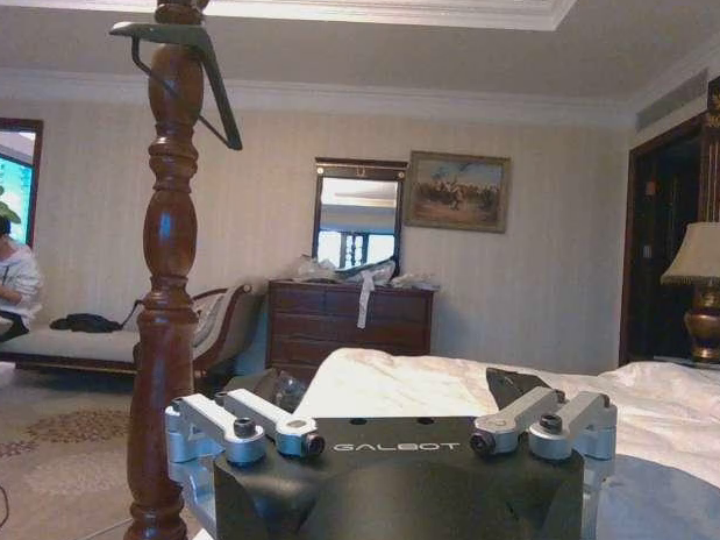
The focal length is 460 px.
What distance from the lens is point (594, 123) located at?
3.746 metres

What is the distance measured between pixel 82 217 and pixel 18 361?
133.0 cm

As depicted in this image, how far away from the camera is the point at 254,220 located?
380.2 cm

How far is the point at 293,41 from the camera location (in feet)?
10.230

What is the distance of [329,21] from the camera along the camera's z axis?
112.33 inches

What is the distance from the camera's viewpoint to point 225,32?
3051mm

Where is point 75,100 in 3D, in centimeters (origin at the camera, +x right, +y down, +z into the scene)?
(-243.5, -144.7, 388.1)

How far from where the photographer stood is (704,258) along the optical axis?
2.303 meters

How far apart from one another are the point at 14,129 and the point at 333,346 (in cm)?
336.8

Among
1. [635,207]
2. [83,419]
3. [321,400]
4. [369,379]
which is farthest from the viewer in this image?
[635,207]

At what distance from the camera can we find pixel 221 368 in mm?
3400

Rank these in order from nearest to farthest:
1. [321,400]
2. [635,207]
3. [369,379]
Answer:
[321,400]
[369,379]
[635,207]

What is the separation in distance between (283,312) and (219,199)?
121.4cm

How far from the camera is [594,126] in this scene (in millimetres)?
3746

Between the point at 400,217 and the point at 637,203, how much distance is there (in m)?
1.857

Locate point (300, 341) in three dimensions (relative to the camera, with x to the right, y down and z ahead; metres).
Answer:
(-0.423, 0.511, 3.271)

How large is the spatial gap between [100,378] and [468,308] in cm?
298.1

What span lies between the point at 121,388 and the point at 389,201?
2.489m

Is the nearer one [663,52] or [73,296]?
[663,52]

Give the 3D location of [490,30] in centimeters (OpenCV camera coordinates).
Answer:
(81.2, -149.1, 285.2)

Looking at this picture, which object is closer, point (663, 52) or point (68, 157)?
point (663, 52)

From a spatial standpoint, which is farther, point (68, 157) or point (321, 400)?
point (68, 157)

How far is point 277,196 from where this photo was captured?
12.472 feet
